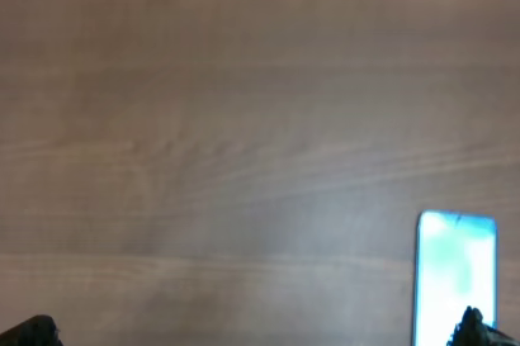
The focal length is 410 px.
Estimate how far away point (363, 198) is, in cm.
42.3
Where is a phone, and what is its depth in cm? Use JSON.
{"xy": [457, 236], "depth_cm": 40.5}
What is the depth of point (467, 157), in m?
0.432
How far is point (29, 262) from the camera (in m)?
0.413
